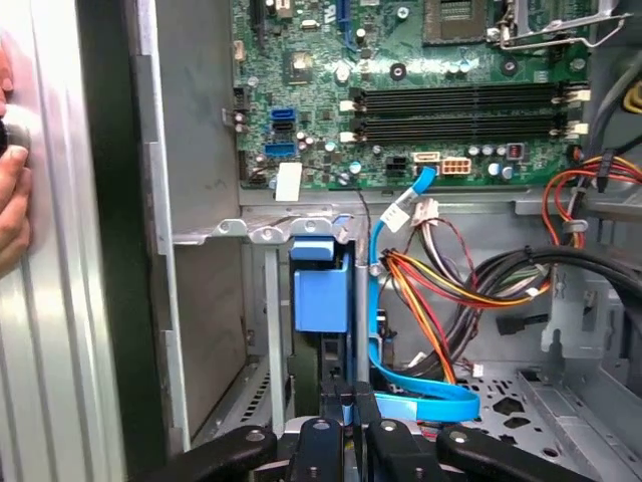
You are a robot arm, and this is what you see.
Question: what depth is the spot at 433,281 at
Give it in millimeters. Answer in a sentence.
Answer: From the look of it, the spot at 433,281 is 244 mm from the camera.

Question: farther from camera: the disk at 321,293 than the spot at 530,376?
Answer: no

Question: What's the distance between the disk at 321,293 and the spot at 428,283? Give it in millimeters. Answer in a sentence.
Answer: From the disk at 321,293 to the spot at 428,283 it is 102 mm.

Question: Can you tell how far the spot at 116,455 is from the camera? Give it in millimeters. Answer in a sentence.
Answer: From the viewpoint of this photo, the spot at 116,455 is 385 mm away.

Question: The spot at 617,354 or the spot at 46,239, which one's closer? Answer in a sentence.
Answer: The nearer to the camera, of the spot at 46,239 and the spot at 617,354, is the spot at 617,354.

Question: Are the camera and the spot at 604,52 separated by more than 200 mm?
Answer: yes

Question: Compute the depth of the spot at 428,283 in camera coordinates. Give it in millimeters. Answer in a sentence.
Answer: The camera sees the spot at 428,283 at a depth of 243 mm.

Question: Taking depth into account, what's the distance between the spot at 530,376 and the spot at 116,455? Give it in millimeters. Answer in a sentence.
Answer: Measured in 3D, the distance from the spot at 530,376 to the spot at 116,455 is 388 mm.

